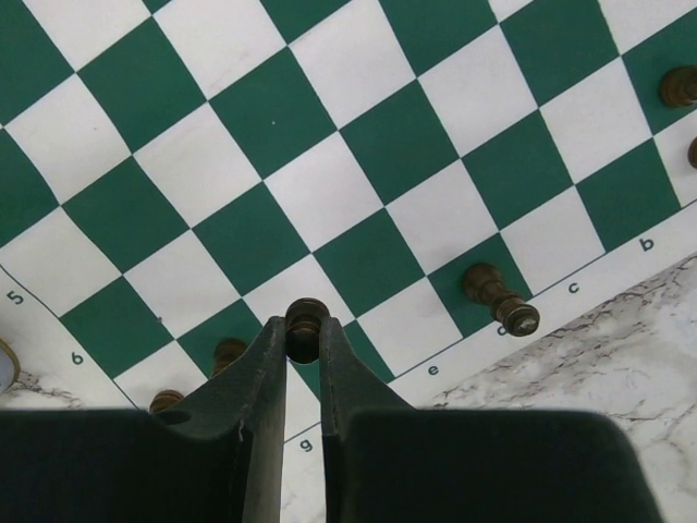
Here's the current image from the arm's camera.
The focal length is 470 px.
[request] Which would the camera see as farther away: the point at (x=399, y=56) or the point at (x=673, y=413)?
[reply] the point at (x=673, y=413)
[request] If I'm looking through this camera, how far away is the point at (x=89, y=233)?
[reply] 19.4 cm
[request] Range to the point at (x=220, y=413)?
[reply] 7.4 cm
[request] If I'm looking through this camera, how far away is the point at (x=429, y=75)?
[reply] 18.8 cm
[request] Determine whether the point at (x=82, y=312) is located at a distance greater than 10 cm from the camera. Return a boolean.
[reply] true
[request] Give me the depth of the point at (x=359, y=209).
[reply] 20.1 cm
[request] Distance, the point at (x=673, y=413) to the point at (x=82, y=312)?
[reply] 29.4 cm
